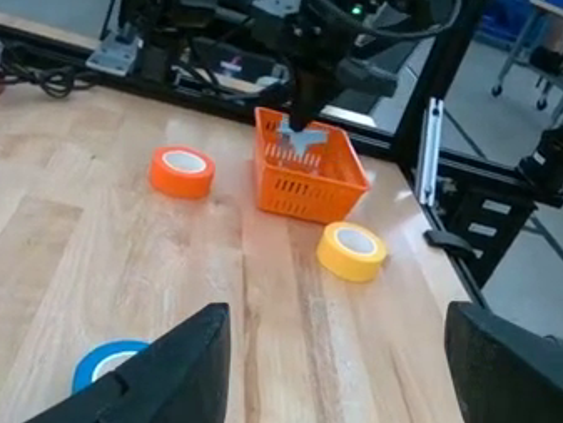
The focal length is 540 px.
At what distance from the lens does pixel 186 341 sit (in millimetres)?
86

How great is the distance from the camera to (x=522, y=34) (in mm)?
4588

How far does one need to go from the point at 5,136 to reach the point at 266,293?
0.297 m

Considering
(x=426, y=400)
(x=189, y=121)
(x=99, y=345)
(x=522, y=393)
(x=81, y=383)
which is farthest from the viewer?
(x=189, y=121)

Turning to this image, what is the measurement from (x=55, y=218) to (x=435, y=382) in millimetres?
323

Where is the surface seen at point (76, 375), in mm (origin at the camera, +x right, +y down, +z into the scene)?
(-110, 88, 287)

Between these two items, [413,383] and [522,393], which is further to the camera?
[413,383]

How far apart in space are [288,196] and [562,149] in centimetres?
48.0

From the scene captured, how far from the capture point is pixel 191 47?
718mm

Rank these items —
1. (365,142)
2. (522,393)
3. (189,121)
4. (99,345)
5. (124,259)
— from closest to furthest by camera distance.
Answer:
(522,393) → (99,345) → (124,259) → (189,121) → (365,142)

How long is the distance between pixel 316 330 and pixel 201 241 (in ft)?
0.418

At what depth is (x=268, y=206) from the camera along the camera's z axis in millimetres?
540

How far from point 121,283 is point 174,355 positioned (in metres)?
0.331

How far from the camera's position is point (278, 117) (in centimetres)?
63.1

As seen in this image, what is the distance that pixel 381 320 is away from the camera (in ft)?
1.475

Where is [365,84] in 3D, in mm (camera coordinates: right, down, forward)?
(74, -113, 483)

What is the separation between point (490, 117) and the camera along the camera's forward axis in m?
3.949

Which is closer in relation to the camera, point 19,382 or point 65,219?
point 19,382

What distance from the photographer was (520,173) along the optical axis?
2.727 feet

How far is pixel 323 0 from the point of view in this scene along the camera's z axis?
47.9cm

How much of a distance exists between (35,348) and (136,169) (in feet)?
0.807

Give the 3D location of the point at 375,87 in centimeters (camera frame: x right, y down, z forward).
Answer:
(8.3, -11.0, 48.4)

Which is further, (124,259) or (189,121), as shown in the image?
(189,121)
